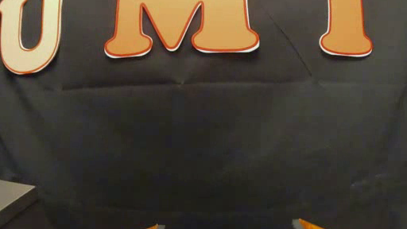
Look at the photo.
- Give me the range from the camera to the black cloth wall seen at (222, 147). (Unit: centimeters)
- 62.8 centimeters
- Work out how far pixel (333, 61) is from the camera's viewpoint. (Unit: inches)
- 22.7 inches
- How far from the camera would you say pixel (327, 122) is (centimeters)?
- 60.6 centimeters
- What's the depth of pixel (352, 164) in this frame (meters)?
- 0.629 meters
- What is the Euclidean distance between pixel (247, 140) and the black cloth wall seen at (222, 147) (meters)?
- 0.064 meters
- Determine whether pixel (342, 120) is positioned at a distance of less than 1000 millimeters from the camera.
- yes
